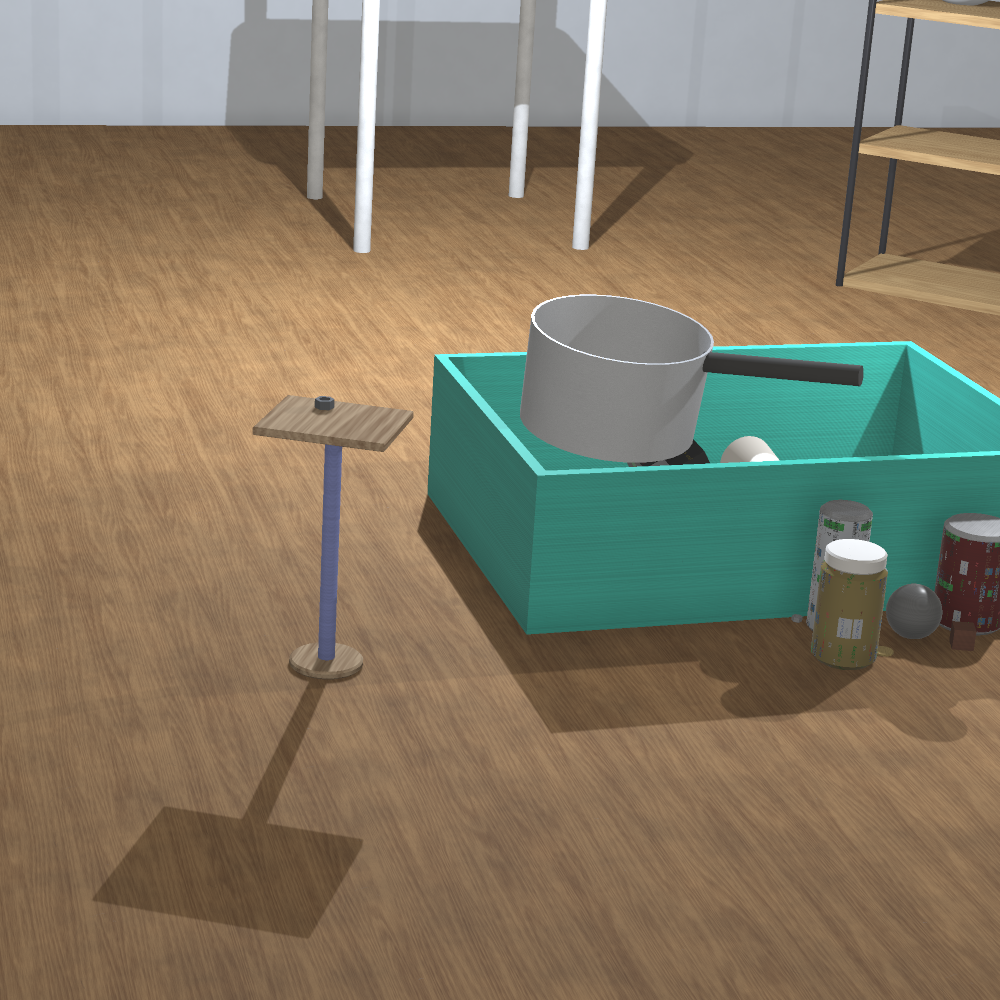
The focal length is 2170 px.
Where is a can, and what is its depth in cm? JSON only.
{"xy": [970, 572], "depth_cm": 221.5}
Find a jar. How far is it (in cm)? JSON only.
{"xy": [849, 604], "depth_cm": 211.2}
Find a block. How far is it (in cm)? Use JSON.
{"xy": [962, 636], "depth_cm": 220.0}
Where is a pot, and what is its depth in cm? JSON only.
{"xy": [632, 393], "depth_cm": 228.0}
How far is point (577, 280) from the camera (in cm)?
348.0
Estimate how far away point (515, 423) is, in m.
2.52
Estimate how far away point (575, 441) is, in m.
2.31
